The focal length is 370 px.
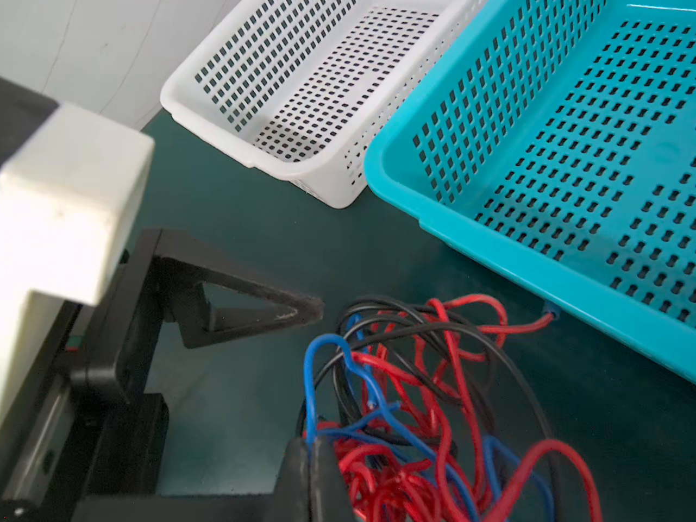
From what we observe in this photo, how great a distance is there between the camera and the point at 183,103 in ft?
1.27

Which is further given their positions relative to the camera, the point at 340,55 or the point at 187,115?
the point at 340,55

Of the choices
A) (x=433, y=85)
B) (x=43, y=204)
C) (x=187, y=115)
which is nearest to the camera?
(x=43, y=204)

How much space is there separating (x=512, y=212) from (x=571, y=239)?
4.6cm

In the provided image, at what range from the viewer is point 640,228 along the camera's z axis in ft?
0.90

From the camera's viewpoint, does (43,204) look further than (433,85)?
No

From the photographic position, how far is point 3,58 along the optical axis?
16.99 inches

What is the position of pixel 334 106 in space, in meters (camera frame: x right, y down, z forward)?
(-0.017, -0.171, 0.428)

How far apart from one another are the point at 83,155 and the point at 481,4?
324mm

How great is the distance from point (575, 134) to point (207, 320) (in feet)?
1.05

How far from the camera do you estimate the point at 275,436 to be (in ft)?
0.94

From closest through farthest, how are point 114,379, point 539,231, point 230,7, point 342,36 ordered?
point 114,379 < point 539,231 < point 342,36 < point 230,7

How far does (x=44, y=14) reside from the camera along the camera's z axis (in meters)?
0.44

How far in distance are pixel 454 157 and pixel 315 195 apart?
0.405ft

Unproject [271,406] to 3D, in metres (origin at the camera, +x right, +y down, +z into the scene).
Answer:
(-0.063, 0.110, 0.297)

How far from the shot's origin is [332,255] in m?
0.34

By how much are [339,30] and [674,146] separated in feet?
1.25

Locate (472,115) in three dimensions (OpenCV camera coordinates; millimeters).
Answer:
(94, -105, 290)

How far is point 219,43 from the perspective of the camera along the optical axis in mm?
400

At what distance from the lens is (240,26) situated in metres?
0.41

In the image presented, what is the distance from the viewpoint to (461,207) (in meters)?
0.32

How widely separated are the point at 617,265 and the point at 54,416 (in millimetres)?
319

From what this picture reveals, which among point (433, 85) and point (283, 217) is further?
point (283, 217)
